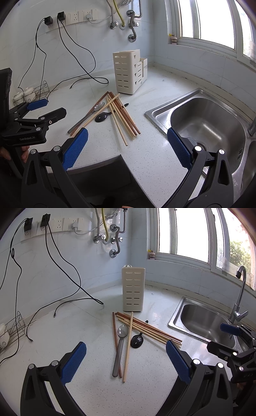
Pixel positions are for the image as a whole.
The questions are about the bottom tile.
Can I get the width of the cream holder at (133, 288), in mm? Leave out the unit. 76
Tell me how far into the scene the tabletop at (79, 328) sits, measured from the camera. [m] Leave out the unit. 0.297
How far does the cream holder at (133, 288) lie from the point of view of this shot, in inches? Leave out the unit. 13.0
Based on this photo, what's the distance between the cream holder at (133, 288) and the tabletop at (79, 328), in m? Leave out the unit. 0.226
